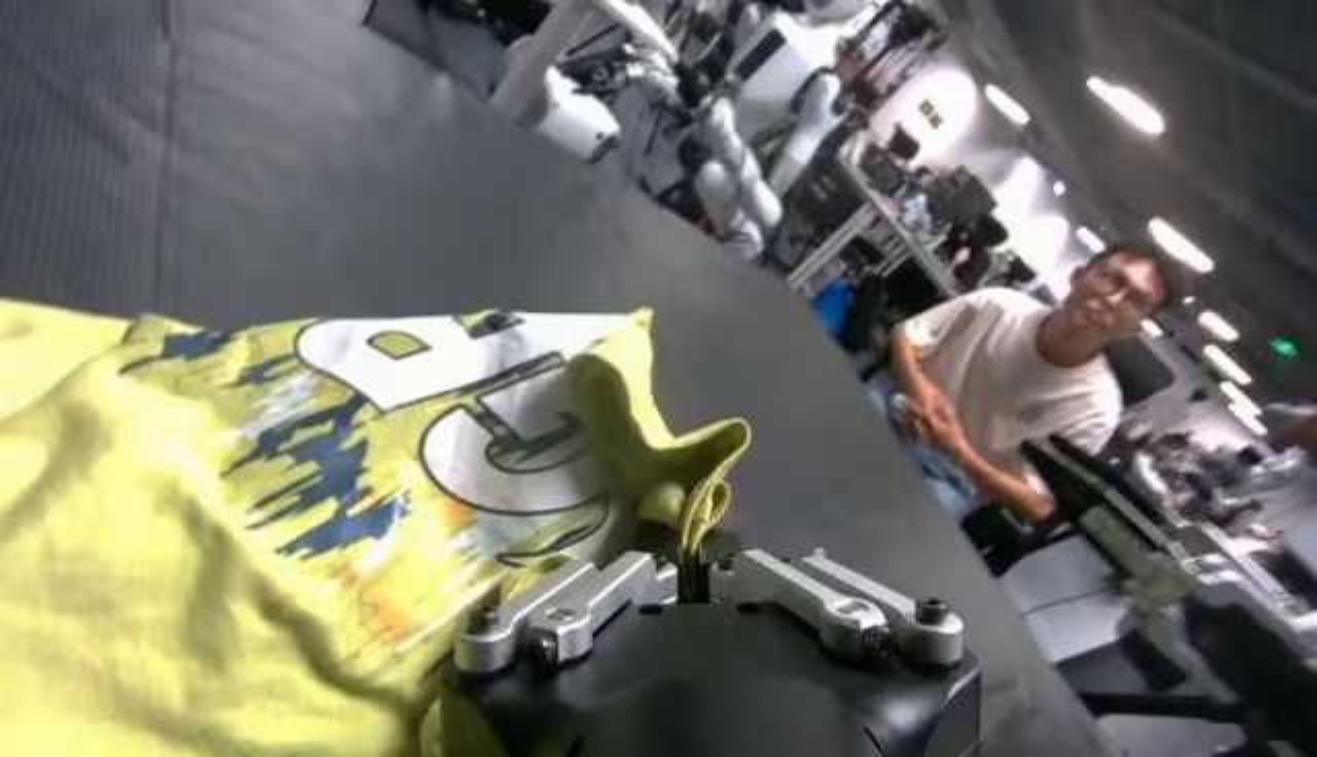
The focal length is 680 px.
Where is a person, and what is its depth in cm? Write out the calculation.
Position in the image: (1019, 393)
Edges: (961, 297), (1121, 416)
Span in the image = √((1121 - 961)² + (416 - 297)²) = 199 px
Actual span ≈ 44.2 cm
Distance = focal length × actual span / span in the image = 680 × 44.2 / 199 = 151.0 cm
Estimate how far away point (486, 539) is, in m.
0.247
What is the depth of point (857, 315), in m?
4.099
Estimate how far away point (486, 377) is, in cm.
27.6
